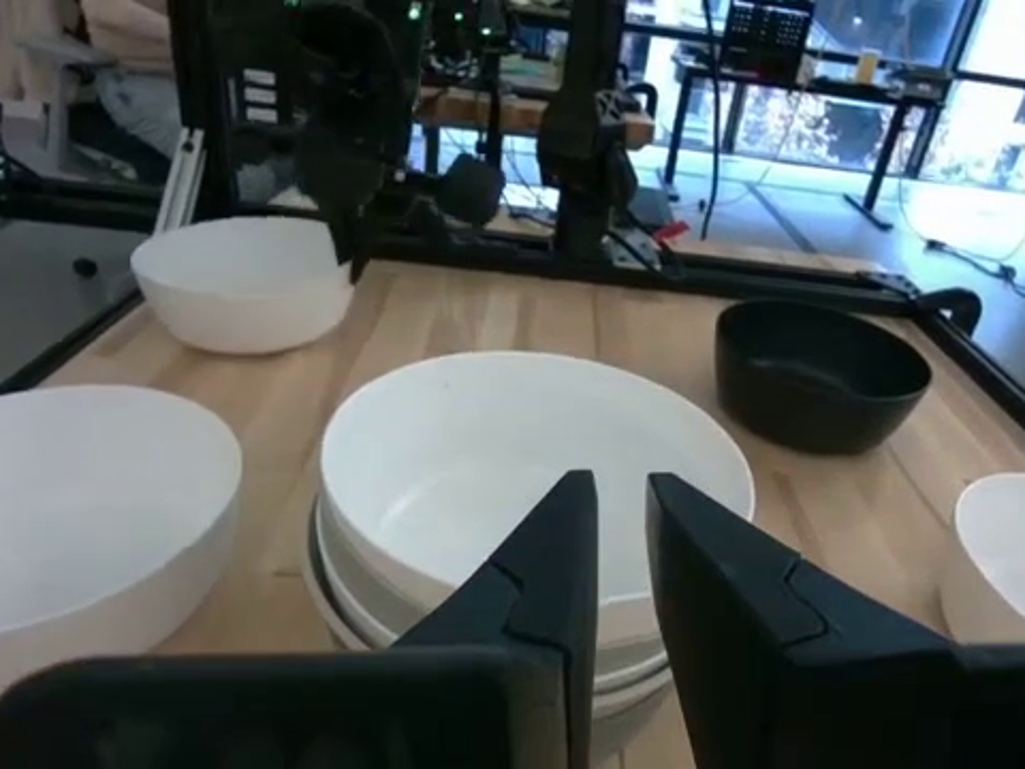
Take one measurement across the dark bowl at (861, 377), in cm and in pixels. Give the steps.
Real size ≈ 13.6 cm
Edges: (716, 355), (915, 405)
Size in pixels = sqrt((915 - 716)^2 + (405 - 355)^2) = 205 px
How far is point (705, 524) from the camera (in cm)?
8.6
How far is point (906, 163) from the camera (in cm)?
443.1
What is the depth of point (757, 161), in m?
4.575
